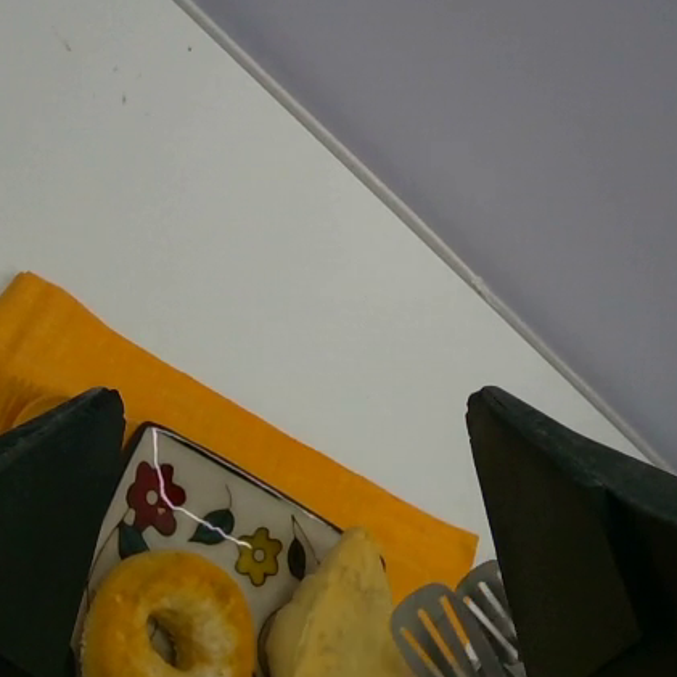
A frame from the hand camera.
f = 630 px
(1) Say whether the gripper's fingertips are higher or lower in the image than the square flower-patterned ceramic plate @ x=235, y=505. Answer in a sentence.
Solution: In the image, the gripper's fingertips appear higher than the square flower-patterned ceramic plate @ x=235, y=505.
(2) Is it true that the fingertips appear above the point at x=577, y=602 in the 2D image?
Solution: Yes.
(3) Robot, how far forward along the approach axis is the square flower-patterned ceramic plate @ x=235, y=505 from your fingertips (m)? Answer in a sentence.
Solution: Measured along the approach axis, the fingertips are short of the square flower-patterned ceramic plate by 0.080m.
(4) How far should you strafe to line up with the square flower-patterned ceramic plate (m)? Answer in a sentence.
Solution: The off-center distance of the square flower-patterned ceramic plate from the gripper centerline is 0.046m to the left.
